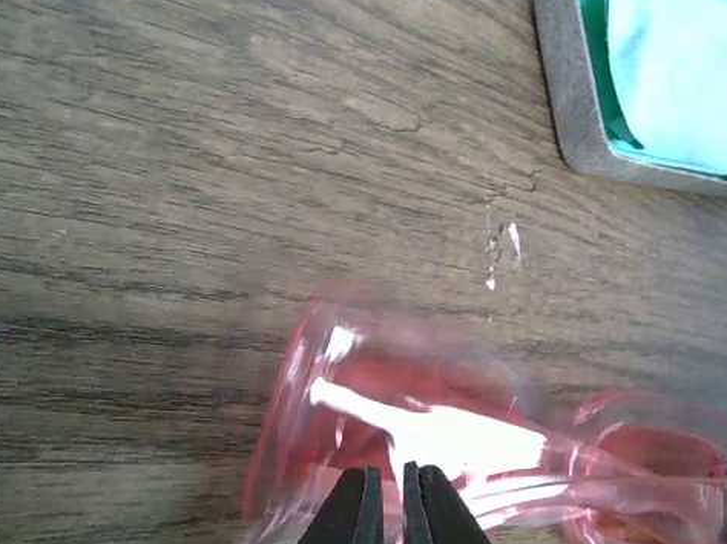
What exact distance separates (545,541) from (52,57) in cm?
15.0

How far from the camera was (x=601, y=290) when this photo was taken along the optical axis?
186 millimetres

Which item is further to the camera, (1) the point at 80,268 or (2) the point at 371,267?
(2) the point at 371,267

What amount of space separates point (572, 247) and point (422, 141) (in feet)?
0.206

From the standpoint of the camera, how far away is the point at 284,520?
10.9 cm

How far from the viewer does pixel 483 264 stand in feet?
0.512

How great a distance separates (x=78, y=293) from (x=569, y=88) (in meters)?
0.150

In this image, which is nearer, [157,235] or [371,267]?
[157,235]

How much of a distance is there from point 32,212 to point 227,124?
4.0 centimetres

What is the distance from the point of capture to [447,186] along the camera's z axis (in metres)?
0.154

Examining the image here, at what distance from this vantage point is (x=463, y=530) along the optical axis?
0.068 m

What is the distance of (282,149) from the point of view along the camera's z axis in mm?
127

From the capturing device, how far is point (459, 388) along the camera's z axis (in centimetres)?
14.0

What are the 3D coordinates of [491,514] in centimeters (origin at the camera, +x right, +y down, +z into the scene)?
(3.0, 5.6, 13.6)

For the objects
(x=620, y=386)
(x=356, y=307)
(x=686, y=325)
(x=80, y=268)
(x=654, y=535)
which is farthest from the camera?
(x=686, y=325)

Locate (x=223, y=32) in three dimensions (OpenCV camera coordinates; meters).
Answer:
(-0.028, -0.049, 0.124)

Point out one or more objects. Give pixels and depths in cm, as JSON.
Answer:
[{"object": "pale blue cloth", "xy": [675, 34], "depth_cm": 20.8}]

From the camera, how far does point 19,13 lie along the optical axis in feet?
0.333
